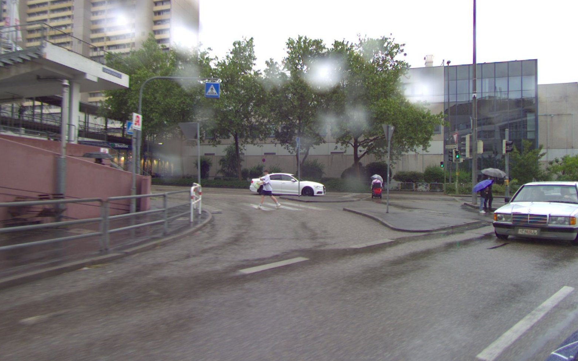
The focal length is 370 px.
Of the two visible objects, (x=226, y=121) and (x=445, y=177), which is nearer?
(x=226, y=121)

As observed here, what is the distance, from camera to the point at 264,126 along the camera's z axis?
36.3 m

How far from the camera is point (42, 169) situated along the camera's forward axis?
30.7ft

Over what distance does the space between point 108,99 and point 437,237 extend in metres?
40.8

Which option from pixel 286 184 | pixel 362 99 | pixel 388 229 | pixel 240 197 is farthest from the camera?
pixel 362 99

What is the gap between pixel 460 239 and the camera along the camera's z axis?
9026 mm

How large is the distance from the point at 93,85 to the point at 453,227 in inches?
652

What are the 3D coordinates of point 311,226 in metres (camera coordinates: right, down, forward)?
(0.63, 1.29, 10.81)

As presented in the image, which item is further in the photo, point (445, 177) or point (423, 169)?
point (423, 169)

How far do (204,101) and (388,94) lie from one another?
17605 millimetres

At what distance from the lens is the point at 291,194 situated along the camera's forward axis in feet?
77.4

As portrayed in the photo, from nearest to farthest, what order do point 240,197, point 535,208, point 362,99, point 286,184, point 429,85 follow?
point 535,208, point 240,197, point 286,184, point 362,99, point 429,85

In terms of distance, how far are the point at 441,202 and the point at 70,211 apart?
672 inches

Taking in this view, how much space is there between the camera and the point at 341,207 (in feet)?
51.4

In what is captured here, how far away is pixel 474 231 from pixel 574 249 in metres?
2.51

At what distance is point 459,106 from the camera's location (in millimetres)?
46286

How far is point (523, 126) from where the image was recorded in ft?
146

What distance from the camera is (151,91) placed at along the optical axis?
122 ft

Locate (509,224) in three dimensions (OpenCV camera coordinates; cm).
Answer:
(511, 97, 892)

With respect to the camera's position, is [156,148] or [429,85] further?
[156,148]

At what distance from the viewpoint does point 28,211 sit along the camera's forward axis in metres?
9.00

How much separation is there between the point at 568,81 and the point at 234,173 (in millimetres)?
48498

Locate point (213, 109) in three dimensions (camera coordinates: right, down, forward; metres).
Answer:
(-7.68, -6.90, 36.54)
